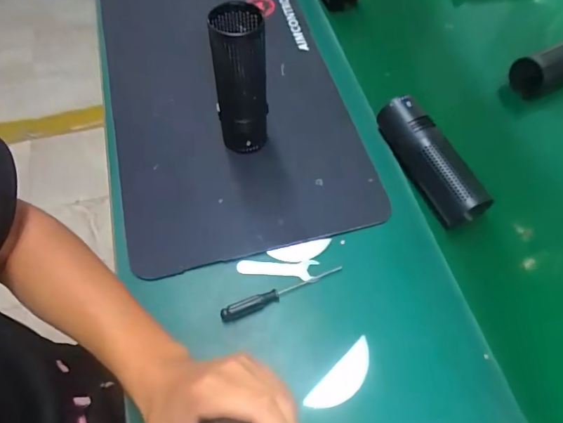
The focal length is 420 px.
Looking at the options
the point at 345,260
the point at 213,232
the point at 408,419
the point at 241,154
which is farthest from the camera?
the point at 213,232

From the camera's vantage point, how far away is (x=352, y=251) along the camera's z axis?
1.499 feet

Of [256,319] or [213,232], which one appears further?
[213,232]

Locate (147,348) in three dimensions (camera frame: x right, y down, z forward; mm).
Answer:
(-107, 109, 336)

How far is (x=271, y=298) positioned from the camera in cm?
42.5

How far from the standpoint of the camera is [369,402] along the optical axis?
0.403 m

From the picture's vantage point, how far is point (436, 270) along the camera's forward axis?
1.474ft

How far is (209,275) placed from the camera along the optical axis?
1.437ft

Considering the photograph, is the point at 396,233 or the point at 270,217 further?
the point at 270,217

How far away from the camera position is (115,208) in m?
0.460

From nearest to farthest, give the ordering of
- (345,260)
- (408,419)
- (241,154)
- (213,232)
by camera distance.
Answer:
(408,419), (345,260), (241,154), (213,232)

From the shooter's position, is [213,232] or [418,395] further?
[213,232]

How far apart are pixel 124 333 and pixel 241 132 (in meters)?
0.246

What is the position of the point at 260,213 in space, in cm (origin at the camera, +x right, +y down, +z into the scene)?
(-2.8, 0.2, 55.0)

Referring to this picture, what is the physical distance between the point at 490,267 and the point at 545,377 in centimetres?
38.8

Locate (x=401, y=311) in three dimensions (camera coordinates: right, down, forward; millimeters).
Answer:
(125, 103, 438)

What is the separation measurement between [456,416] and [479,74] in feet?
3.945

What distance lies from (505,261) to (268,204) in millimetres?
1184

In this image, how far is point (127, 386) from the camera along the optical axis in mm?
333

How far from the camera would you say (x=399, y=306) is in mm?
440

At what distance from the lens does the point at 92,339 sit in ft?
1.151

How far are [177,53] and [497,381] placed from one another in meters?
0.614

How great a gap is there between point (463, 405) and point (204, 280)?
27.5 centimetres
